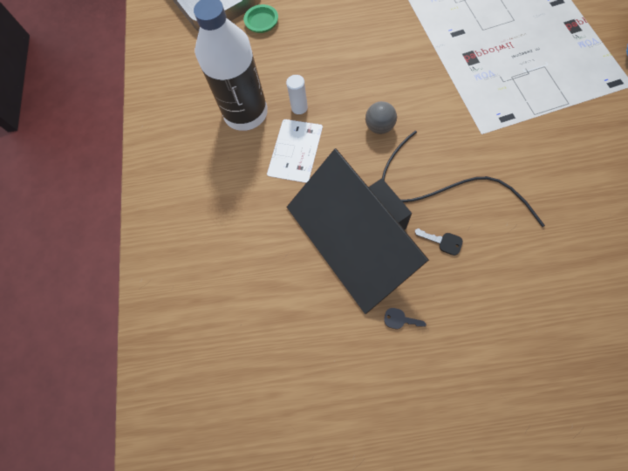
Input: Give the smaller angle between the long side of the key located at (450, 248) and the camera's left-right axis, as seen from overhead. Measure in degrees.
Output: 24°
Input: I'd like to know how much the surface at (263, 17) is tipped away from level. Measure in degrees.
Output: 2°
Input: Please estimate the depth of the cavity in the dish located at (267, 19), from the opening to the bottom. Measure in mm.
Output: 7 millimetres
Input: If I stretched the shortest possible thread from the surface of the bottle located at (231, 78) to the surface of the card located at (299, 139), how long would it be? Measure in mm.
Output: 25 millimetres
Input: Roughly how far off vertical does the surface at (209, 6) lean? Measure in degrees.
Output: 90°
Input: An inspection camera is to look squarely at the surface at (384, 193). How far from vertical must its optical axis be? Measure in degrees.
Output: 0°
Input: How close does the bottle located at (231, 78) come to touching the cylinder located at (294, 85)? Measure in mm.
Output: 33 millimetres
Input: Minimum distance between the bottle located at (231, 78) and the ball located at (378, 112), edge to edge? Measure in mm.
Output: 132 millimetres
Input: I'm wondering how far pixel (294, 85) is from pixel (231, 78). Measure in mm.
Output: 84 millimetres
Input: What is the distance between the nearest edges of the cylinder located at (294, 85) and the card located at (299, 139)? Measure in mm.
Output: 11 millimetres
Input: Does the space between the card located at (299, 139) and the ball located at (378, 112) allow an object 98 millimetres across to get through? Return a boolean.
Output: False
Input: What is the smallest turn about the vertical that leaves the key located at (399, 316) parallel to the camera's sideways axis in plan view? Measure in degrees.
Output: 13°
